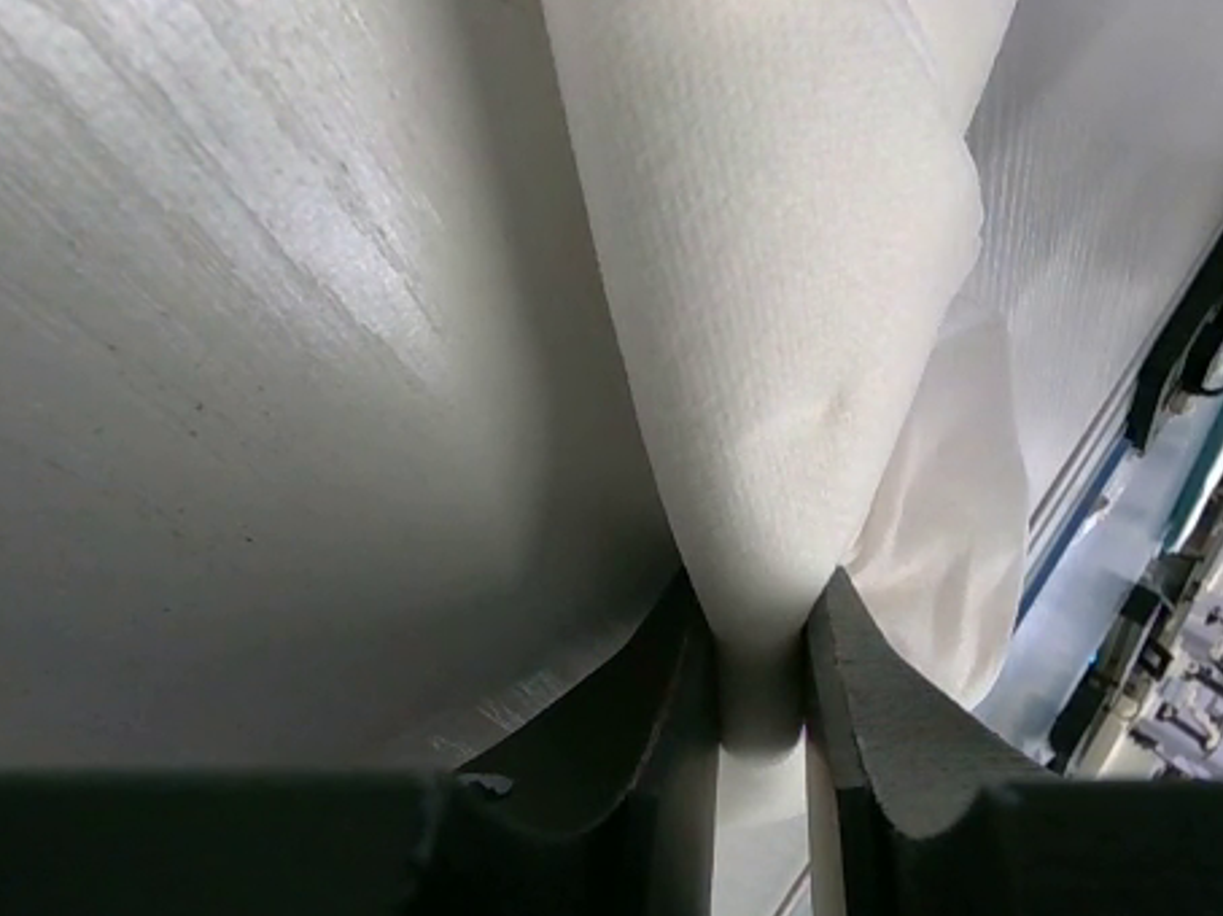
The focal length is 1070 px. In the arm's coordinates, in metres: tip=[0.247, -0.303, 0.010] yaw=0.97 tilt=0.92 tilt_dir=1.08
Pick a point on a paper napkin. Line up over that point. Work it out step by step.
Paper napkin: at (766, 230)
Where the gripper would land: (683, 576)
Error right in the image: about -0.003 m
Error up in the image: about 0.065 m
Image right, in the arm's axes = (cos(yaw), sin(yaw)) = (cos(0.97), sin(0.97)) = (0.565, 0.825)
Image up, in the arm's axes = (-sin(yaw), cos(yaw)) = (-0.825, 0.565)
Move = error right * image right + error up * image up = -0.003 * (0.565, 0.825) + 0.065 * (-0.825, 0.565) = (-0.055, 0.034) m
Target = tip + move = (0.247, -0.303) + (-0.055, 0.034) = (0.192, -0.269) m
Length of the move = sqrt((-0.055)^2 + 0.034^2) = 0.065 m
Lined up already (within 0.02 m)? 0.065 >= 0.02, so no
